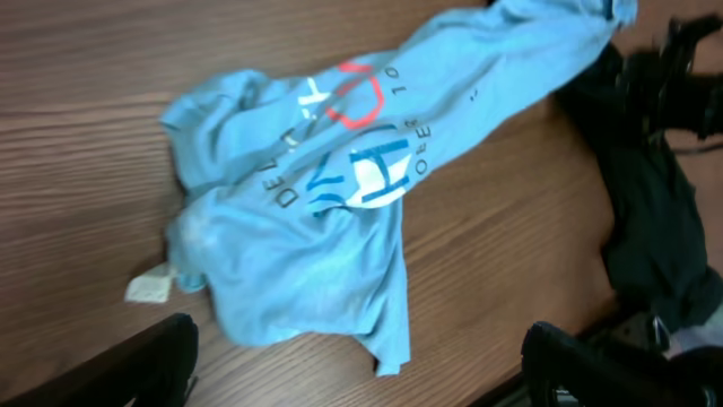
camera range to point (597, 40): 41.6 cm.
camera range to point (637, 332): 51.1 cm.
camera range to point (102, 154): 25.3 cm.
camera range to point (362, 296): 31.9 cm.
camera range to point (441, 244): 38.6 cm.
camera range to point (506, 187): 42.8 cm.
